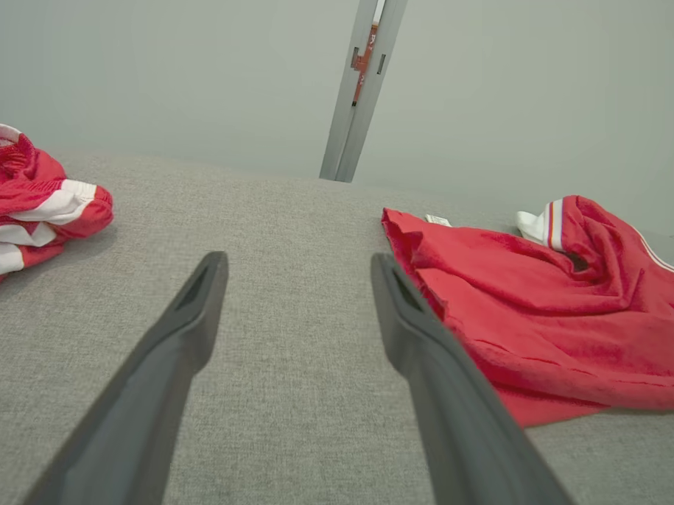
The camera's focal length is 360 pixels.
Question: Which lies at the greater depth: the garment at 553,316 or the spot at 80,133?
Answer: That would be the spot at 80,133.

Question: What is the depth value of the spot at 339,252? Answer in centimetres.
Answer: It's 32 centimetres away.

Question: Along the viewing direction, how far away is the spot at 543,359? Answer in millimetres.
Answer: It's about 227 millimetres away.

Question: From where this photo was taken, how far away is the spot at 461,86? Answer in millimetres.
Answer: Approximately 715 millimetres.

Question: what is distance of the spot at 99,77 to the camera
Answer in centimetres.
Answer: That's 59 centimetres.

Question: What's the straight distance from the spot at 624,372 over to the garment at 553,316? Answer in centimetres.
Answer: Roughly 6 centimetres in a straight line.

